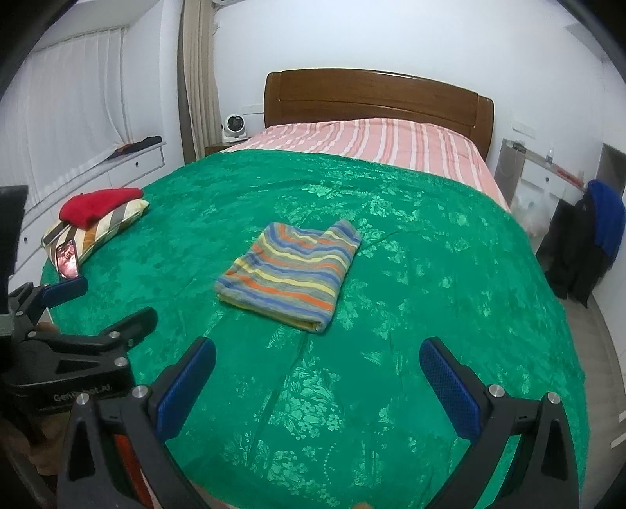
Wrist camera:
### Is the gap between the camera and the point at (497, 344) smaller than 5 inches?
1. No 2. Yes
1

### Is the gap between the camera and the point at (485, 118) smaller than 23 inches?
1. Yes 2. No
2

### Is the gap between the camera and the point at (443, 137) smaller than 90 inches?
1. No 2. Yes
2

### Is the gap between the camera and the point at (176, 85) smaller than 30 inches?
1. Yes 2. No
2

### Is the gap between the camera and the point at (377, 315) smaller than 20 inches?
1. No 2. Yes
2

